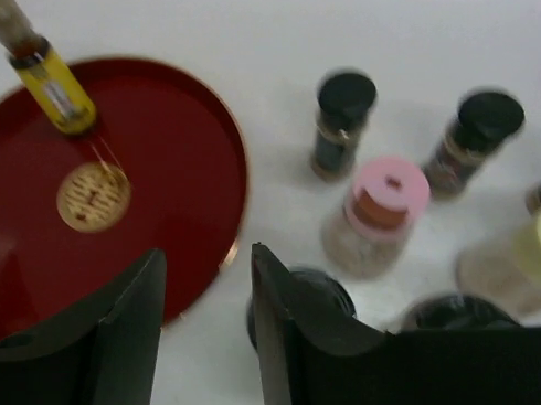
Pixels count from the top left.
tool tip to the yellow-labelled bottle @ (46, 75):
0.284 metres
lateral correction for the black-capped jar @ (348, 92):
right
finger-to-pink-capped jar @ (366, 235) gap:
0.168 metres
